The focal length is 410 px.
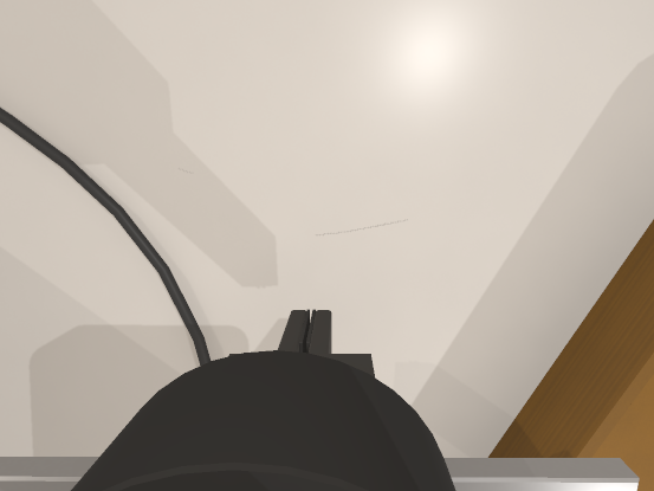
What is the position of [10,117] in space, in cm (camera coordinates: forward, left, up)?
(15.1, 11.3, 4.5)

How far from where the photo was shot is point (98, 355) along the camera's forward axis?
168 millimetres

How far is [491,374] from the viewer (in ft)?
0.558

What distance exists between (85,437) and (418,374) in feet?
0.470

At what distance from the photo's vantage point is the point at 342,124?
15.5cm

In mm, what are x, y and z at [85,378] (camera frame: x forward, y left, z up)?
(169, 99, -55)

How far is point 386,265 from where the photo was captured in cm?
16.3

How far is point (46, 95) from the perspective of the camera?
15.4 centimetres

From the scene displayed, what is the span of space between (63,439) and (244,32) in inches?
7.09

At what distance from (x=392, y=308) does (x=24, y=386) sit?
15.5 centimetres

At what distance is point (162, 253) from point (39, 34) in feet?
0.286

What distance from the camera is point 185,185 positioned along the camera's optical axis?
0.519 ft

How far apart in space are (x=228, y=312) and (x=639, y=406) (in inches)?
7.06

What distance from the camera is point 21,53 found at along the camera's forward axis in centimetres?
15.2

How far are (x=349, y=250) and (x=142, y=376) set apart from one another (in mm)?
100

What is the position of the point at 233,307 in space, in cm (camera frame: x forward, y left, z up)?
(16.5, 3.8, -2.5)

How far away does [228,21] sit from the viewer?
15.0 centimetres

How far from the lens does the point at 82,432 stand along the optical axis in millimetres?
173
